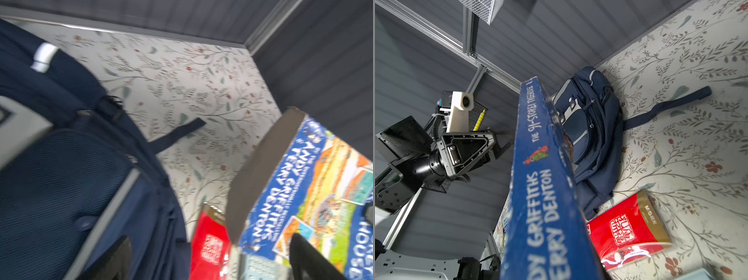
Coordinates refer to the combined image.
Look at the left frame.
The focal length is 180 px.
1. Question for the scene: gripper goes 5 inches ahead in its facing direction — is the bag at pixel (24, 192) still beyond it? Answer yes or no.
No.
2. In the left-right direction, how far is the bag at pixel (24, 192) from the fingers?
Probably 0.188 meters left.
